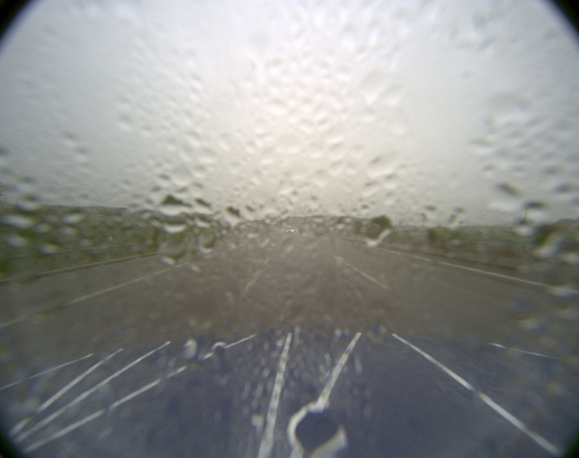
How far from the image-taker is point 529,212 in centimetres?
2749

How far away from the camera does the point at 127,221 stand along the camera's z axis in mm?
21741

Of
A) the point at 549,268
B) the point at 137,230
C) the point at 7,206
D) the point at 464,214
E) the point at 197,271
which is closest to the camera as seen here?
the point at 549,268

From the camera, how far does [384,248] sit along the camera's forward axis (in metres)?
14.5

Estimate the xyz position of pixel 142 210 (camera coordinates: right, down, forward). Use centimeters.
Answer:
(-2168, -304, 2981)

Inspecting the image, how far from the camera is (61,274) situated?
341 inches

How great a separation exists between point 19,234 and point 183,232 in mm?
19458

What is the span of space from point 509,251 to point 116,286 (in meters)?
13.0

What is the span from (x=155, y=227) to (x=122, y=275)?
19905 millimetres

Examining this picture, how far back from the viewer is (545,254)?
5883mm

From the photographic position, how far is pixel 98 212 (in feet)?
65.3

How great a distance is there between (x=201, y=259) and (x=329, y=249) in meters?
8.85

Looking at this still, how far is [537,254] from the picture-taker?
608cm

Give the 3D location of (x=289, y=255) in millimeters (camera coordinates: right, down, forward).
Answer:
(-80, 1478, 12424)

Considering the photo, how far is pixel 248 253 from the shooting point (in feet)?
47.3

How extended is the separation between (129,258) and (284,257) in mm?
10237

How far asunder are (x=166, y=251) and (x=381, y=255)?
16.7 meters

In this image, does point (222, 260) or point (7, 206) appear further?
point (7, 206)

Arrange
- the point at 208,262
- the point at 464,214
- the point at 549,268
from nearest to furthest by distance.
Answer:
the point at 549,268
the point at 208,262
the point at 464,214

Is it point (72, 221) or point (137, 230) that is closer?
point (72, 221)

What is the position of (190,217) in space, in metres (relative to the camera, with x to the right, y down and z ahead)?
(-20.02, -2.70, 40.53)

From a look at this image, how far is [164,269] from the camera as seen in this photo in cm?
929

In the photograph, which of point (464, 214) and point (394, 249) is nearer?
point (394, 249)
